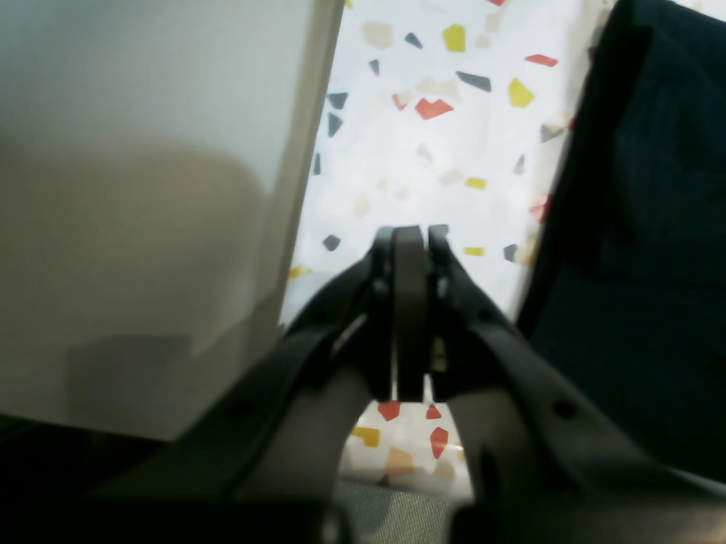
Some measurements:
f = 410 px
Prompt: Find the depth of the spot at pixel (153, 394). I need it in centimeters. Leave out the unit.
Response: 19.1

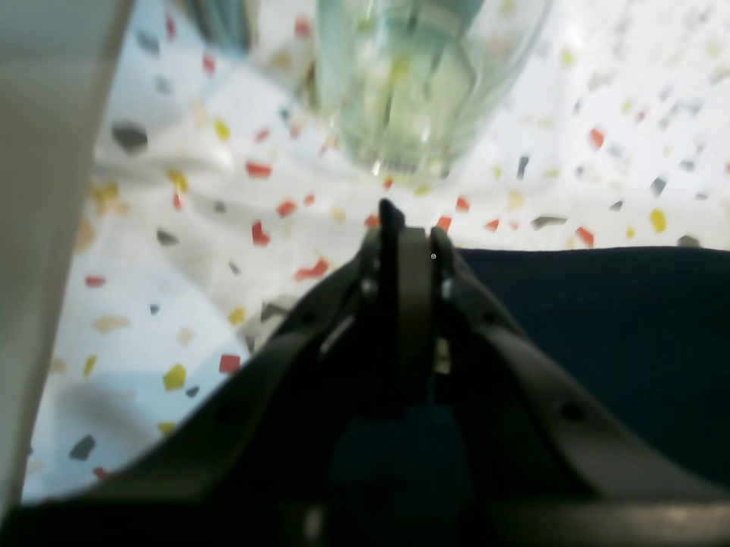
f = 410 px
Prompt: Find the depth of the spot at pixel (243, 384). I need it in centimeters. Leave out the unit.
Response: 7.1

